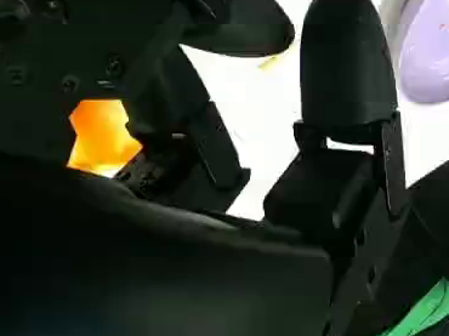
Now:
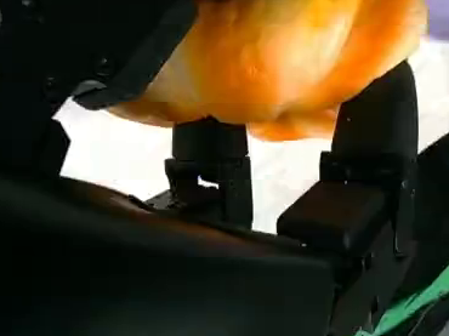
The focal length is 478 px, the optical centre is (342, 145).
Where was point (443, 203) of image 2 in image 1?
[411, 247]
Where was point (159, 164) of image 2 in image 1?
hidden
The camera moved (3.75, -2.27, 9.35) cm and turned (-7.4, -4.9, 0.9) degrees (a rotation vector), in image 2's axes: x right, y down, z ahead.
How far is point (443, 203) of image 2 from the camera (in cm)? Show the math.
Same point in image 1: (411, 247)
Lens distortion: small
With the camera's turn undone = (411, 247) rotated by (7.4, 4.9, -0.9) degrees = (453, 184)
Disparity in y = 184 - 203 = -19 px
Pixels from centre = 184 - 145 = 39 px
Depth = (focal length × move down - pixels from centre × move ahead) / disparity = (478 × (-2.27) - 39 × 9.35) / (-19) = (-1085.06 - 364.65) / (-19) = -1449.71 / (-19) = 76.3 cm
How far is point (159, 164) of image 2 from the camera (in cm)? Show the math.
Same point in image 1: hidden, so can't triangulate
Depth ≈ 28.4 cm
